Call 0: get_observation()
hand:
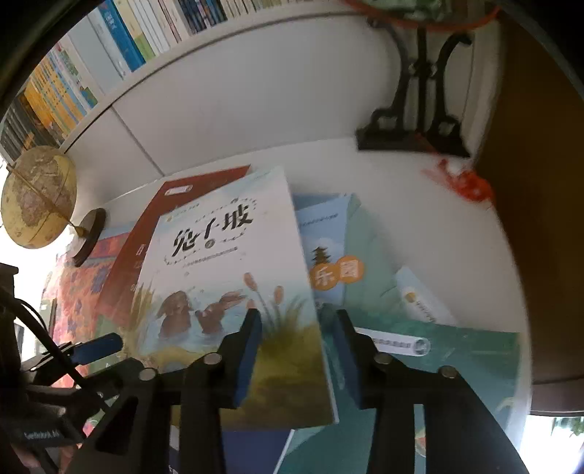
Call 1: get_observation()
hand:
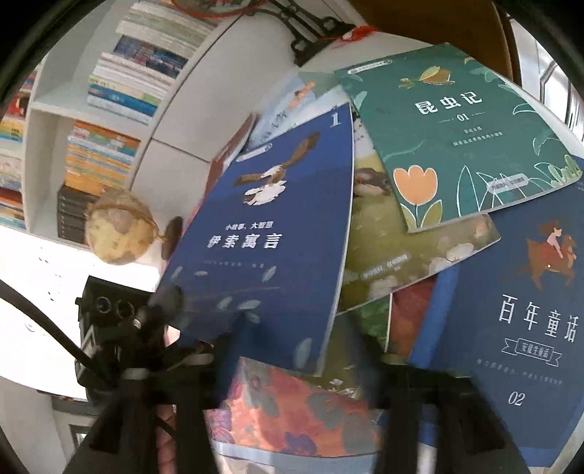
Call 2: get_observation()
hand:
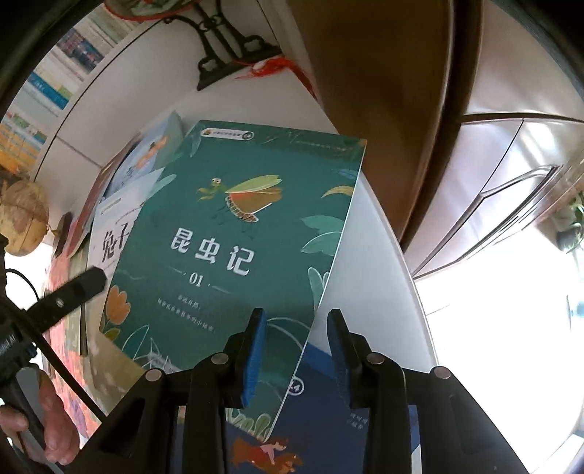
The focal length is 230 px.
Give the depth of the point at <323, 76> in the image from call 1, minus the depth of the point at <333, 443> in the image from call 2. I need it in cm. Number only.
12.5
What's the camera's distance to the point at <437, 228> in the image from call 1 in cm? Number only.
11.6
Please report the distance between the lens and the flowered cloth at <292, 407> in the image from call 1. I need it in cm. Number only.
17.8
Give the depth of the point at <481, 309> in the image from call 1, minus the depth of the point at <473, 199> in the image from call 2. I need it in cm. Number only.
-7.9
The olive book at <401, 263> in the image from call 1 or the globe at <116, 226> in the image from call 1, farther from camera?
globe
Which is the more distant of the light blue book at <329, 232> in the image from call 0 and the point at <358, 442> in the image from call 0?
light blue book at <329, 232> in the image from call 0
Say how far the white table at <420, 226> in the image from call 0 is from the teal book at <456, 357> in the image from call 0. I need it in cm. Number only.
11.8
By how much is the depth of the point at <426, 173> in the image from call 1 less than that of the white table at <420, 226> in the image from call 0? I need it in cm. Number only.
5.7
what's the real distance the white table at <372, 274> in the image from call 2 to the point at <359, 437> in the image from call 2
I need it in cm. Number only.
10.4
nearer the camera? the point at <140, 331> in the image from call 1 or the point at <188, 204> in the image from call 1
point at <140, 331> in the image from call 1
